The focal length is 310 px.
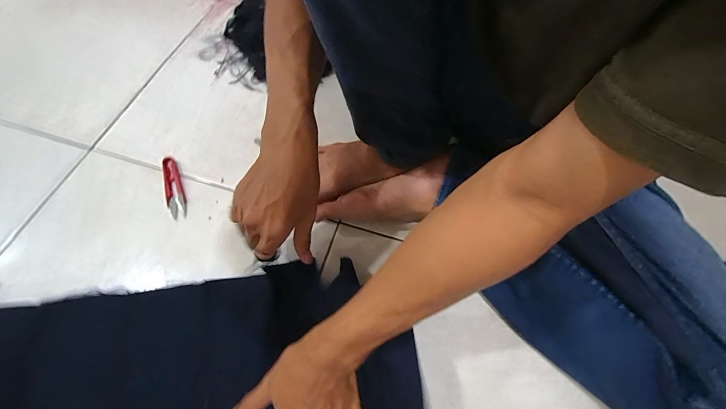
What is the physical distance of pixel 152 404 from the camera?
1.128 feet

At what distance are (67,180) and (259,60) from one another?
0.348m

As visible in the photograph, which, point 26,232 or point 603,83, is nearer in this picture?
point 603,83

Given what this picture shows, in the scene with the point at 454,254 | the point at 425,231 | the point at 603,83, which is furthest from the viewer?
the point at 425,231

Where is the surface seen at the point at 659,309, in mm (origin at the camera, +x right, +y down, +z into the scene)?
(274, 97, 289)

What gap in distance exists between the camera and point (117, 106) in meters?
0.521

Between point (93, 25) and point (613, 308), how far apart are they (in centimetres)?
93.2

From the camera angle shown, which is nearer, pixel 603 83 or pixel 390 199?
pixel 603 83

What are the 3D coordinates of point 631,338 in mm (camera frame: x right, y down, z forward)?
(262, 130, 305)

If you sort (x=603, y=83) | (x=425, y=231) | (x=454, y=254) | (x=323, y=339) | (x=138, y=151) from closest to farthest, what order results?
1. (x=603, y=83)
2. (x=454, y=254)
3. (x=425, y=231)
4. (x=323, y=339)
5. (x=138, y=151)

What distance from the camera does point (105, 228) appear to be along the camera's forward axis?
42.5cm

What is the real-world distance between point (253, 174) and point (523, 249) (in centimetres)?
25.6

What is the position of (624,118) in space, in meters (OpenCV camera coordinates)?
(0.133, -0.043, 0.159)

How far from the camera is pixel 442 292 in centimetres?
25.4

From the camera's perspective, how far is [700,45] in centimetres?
13.3

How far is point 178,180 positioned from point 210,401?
0.954ft

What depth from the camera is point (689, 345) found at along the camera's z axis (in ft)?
0.903

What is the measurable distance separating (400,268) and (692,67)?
209 millimetres

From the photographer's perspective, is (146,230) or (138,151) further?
(138,151)

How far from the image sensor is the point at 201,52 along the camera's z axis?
572mm

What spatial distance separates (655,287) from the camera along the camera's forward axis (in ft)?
0.952

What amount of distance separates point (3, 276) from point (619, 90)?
64.2 centimetres

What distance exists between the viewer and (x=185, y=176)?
46.0 centimetres
